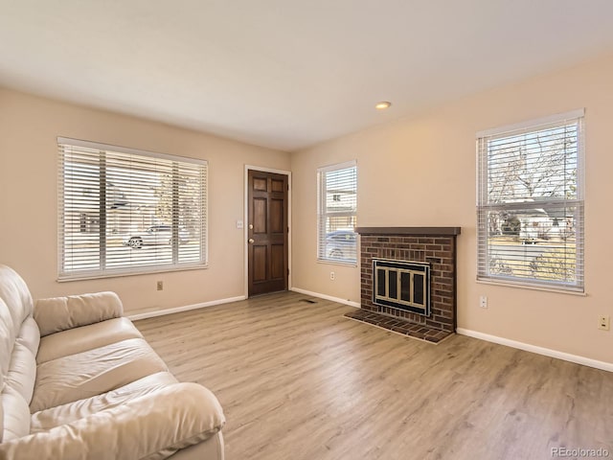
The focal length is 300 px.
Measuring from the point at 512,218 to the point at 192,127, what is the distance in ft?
13.1

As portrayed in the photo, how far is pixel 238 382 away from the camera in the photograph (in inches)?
89.8

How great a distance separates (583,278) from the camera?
2.52 metres

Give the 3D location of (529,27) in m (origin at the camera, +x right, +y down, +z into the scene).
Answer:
(1.54, -1.40, 2.06)

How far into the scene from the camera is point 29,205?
3.09m

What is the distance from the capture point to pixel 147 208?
389 cm

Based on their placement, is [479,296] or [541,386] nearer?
[541,386]

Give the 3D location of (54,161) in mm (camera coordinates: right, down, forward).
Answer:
(-2731, -741, 3223)

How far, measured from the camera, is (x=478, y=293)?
3.13m

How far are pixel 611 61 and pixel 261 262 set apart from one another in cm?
462

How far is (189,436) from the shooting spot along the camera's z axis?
963 millimetres

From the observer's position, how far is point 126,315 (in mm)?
3715

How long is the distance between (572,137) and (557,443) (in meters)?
2.38

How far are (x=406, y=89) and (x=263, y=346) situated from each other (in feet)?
9.60

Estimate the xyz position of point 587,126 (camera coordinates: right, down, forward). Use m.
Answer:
(2.35, -0.87, 2.49)

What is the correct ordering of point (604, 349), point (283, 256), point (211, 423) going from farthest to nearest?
1. point (283, 256)
2. point (604, 349)
3. point (211, 423)

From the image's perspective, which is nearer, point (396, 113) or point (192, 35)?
point (192, 35)

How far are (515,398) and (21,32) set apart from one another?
430 cm

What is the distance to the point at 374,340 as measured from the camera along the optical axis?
3088 millimetres

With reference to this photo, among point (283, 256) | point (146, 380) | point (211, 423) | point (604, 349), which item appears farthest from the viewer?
point (283, 256)

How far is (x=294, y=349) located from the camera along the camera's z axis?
288 cm

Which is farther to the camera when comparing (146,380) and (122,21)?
(122,21)

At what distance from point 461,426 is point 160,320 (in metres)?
3.39
